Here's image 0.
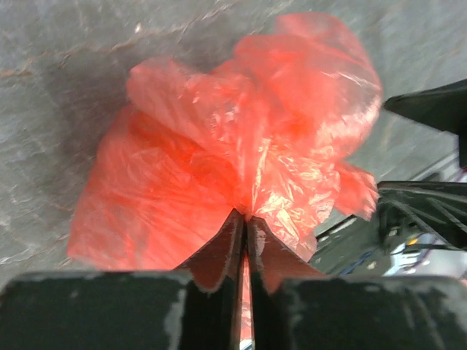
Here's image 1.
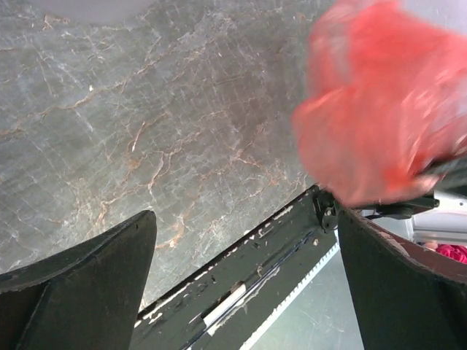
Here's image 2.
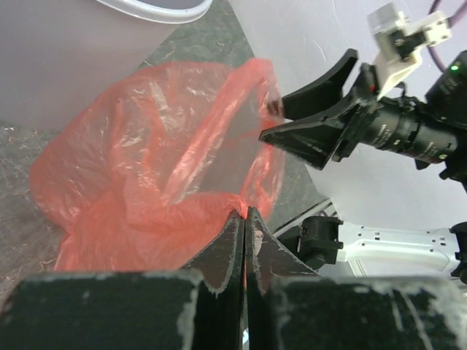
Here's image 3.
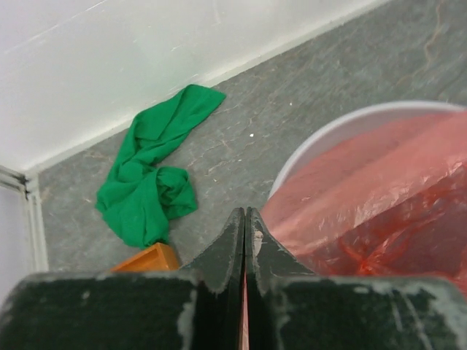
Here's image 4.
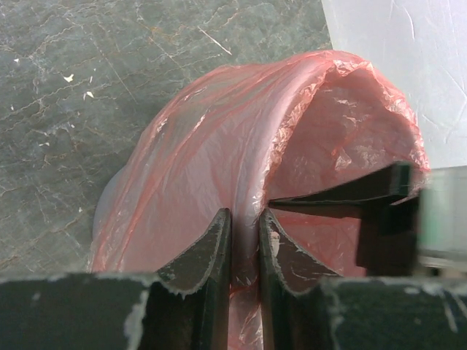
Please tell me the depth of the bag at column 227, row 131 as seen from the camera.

0.167 m

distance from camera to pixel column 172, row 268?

0.082 m

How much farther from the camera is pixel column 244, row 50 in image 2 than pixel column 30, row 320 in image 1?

0.813 m

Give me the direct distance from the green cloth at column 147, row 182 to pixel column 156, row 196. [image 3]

0.034 m

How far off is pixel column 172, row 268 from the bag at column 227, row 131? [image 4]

0.098 m

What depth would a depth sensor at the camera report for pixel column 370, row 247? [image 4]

0.214 m

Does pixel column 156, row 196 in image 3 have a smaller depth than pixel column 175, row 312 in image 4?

No

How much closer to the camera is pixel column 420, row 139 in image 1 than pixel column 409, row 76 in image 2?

0.490 m

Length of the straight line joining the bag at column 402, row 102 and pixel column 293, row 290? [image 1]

0.334 m

